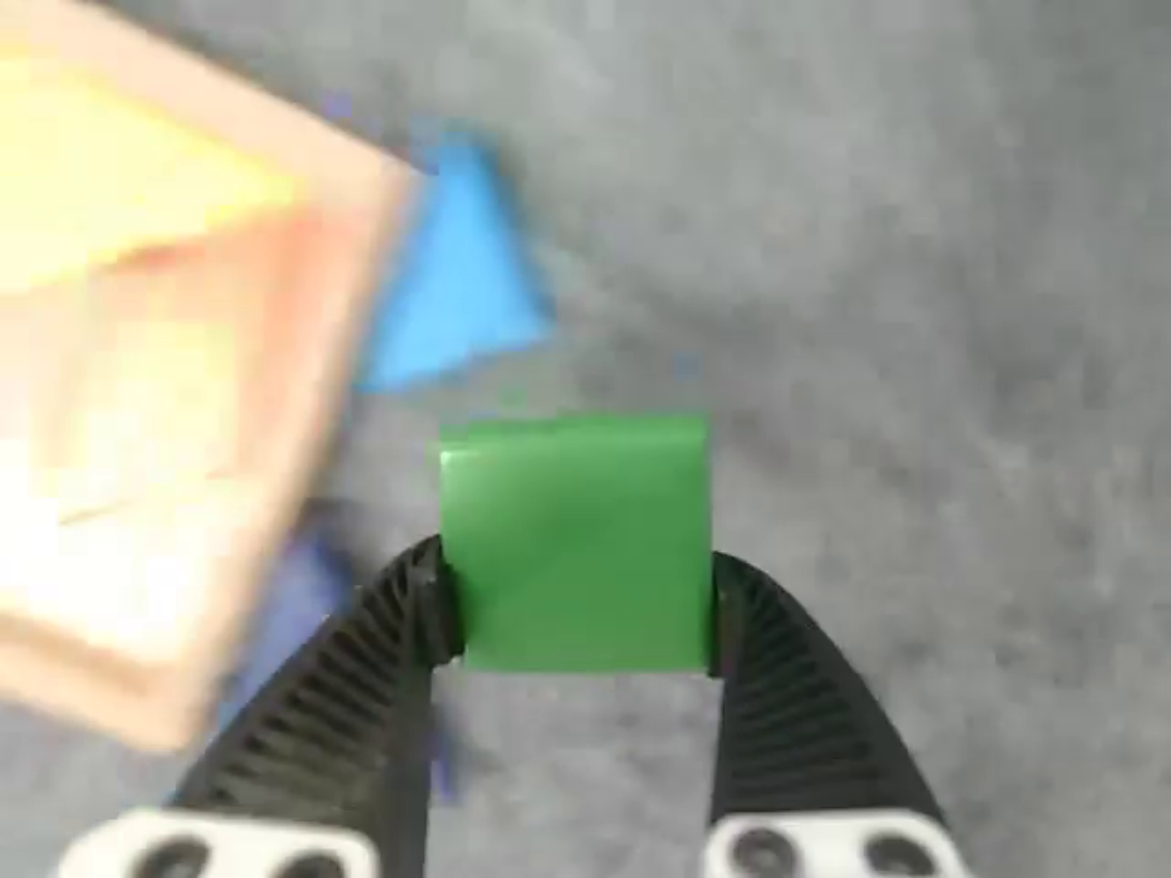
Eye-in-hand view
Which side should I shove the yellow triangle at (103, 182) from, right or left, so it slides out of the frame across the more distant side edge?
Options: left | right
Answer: left
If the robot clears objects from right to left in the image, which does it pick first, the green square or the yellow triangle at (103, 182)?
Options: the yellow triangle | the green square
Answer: the green square
